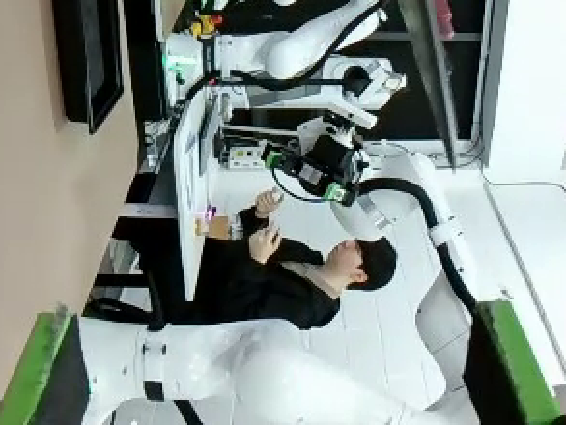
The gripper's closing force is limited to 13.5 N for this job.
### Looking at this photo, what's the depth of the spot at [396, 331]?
3.99 m

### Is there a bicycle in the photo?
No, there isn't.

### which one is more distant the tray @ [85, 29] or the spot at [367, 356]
The spot at [367, 356]

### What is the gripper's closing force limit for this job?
The closing force limit is 13.5 N.

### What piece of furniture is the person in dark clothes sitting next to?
A white table

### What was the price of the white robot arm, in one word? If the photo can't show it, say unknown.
Unknown

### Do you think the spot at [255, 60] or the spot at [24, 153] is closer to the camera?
The spot at [24, 153]

